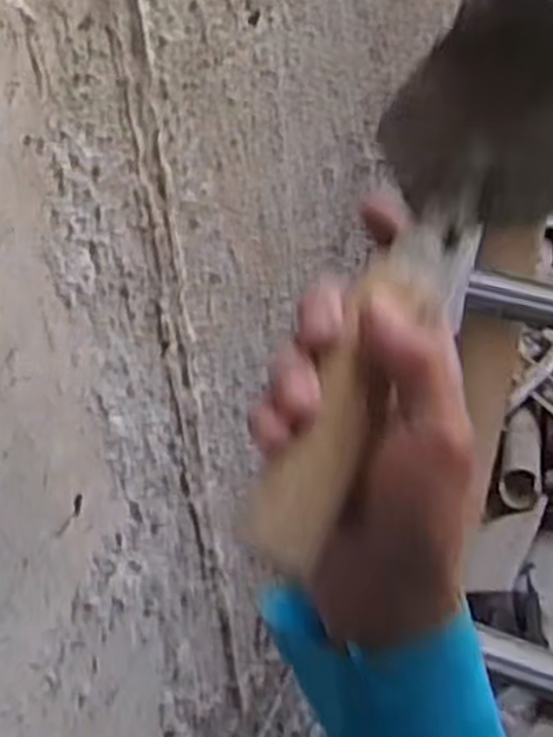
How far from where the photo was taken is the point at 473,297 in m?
1.276

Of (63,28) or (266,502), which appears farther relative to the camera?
(63,28)

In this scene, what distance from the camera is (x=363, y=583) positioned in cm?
38.5

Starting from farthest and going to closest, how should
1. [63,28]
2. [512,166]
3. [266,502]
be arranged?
[63,28], [512,166], [266,502]

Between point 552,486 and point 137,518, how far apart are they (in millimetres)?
1533

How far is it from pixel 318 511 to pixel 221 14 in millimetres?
541

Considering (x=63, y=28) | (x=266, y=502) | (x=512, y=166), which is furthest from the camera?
(x=63, y=28)

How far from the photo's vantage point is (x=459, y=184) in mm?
435

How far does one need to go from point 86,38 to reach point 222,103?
0.783 ft

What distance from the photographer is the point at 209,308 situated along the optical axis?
0.949m

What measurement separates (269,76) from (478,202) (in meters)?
0.532

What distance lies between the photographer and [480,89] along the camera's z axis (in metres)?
0.419

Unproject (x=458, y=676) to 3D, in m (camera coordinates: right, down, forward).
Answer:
(0.069, 0.115, 0.405)

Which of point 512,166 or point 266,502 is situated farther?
point 512,166

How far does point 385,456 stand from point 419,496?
0.018 m

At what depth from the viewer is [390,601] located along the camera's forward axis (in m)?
0.384

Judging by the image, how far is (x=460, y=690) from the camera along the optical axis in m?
0.405

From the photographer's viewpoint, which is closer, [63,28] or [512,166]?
[512,166]

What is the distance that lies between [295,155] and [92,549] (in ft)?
1.436

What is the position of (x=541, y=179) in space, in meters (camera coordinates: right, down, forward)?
(0.116, -0.082, 0.433)

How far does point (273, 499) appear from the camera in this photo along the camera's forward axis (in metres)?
0.374

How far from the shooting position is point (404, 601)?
384 millimetres

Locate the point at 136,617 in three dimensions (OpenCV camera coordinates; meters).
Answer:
(-0.128, 0.224, 0.994)
